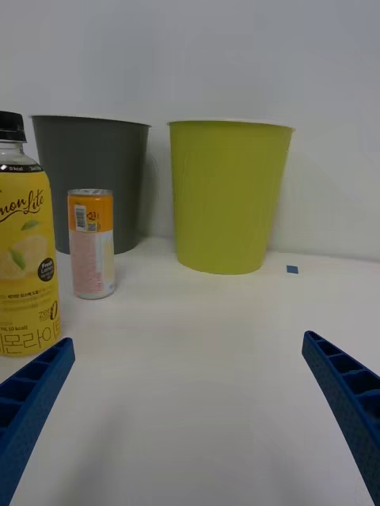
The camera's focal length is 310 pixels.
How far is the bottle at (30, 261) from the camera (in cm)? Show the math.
Physical span ≈ 17.1 cm
Edge pixels: (30, 158), (30, 353)
Apparent span = 353 − 158 = 195 px
Depth = focal length × physical span / apparent span = 310 × 17.1 / 195 = 27.2 cm
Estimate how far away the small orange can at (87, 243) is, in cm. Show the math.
Physical span ≈ 5.0 cm
Edge pixels: (69, 244), (112, 243)
Apparent span = √((112 − 69)² + (244 − 243)²) = 43 px
Depth = focal length × physical span / apparent span = 310 × 5.0 / 43 = 36.0 cm
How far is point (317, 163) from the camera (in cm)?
57.6
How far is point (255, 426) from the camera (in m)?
0.226
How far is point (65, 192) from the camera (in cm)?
50.8
